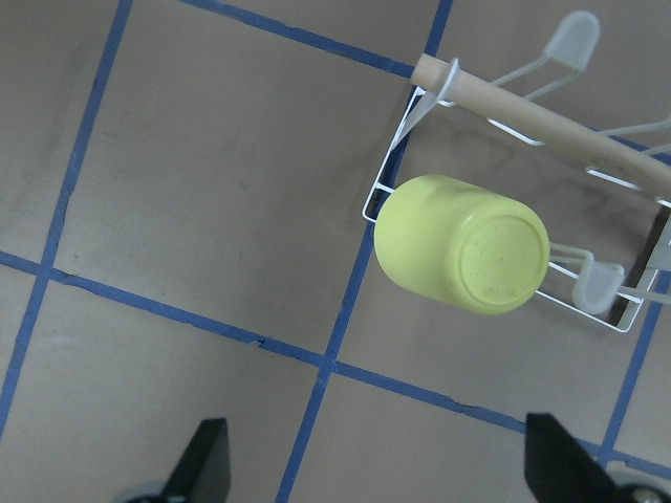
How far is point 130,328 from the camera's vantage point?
1.286 ft

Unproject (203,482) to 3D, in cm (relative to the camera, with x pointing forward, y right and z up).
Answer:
(11.9, -3.3, -5.7)

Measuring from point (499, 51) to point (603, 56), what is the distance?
0.269 ft

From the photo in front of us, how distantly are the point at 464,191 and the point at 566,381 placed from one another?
233 millimetres

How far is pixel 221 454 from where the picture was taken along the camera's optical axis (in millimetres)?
138

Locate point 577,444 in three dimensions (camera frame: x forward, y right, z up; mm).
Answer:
(124, 61, -50)

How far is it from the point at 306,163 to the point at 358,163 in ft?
0.133

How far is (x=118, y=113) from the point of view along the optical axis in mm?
382

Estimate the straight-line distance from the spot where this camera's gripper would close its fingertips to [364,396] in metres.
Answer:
0.243

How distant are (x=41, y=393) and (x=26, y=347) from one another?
3.9 cm

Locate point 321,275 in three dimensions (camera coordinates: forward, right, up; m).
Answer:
(0.390, -0.013, -0.019)

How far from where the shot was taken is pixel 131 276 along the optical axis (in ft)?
1.278

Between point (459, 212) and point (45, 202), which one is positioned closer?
point (459, 212)

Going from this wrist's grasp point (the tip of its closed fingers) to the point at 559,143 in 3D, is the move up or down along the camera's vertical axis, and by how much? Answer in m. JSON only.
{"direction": "up", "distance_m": 0.106}

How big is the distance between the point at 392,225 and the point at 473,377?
0.180m

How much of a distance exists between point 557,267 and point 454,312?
88 millimetres

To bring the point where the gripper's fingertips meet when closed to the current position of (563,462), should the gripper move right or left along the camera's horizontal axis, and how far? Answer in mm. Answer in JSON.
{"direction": "right", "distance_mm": 44}

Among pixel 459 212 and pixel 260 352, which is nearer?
pixel 459 212

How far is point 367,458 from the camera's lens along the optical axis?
0.398 m

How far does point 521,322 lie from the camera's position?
392mm

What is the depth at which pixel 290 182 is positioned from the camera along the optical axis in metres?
0.385

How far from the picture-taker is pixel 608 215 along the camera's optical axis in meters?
0.387

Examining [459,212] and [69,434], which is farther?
[69,434]

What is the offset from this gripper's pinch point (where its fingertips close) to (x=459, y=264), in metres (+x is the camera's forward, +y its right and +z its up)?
(0.067, 0.045, 0.052)

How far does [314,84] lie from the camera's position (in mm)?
381
